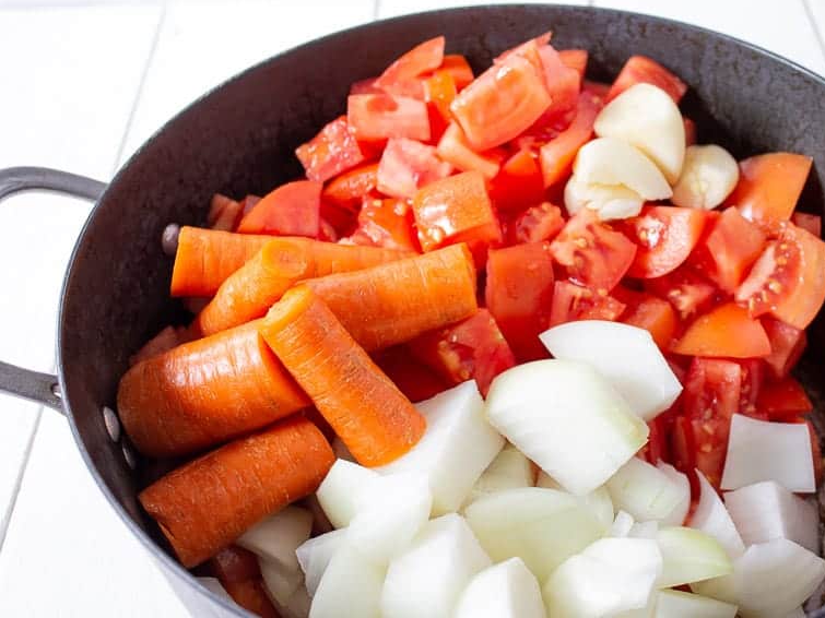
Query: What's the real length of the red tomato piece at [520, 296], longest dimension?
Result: Around 3.8 centimetres.
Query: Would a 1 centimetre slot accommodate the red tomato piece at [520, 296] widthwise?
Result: No.
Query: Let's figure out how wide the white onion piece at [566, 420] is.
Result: Around 3.3 centimetres.
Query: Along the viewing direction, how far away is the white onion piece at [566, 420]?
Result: Around 42.7 centimetres.
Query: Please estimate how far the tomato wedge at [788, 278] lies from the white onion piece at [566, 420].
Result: Around 10.6 centimetres.
